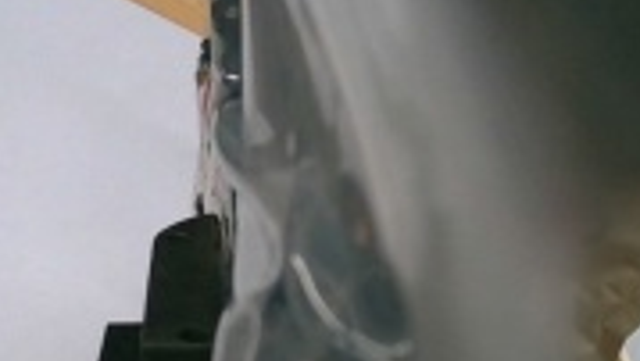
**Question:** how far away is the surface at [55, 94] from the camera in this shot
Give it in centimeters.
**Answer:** The surface at [55, 94] has a depth from the camera of 49.7 centimeters.

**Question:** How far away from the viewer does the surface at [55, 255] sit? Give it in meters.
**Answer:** Seen from the camera, the surface at [55, 255] lies at a depth of 0.400 meters.

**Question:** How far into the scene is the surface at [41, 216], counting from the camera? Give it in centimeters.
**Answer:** The surface at [41, 216] is at a depth of 41.9 centimeters.

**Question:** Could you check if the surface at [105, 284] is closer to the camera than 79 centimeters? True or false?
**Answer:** True

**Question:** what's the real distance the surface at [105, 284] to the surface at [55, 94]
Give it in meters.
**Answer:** Measured in 3D, the distance from the surface at [105, 284] to the surface at [55, 94] is 0.165 meters.

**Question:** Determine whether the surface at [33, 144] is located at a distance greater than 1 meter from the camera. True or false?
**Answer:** False

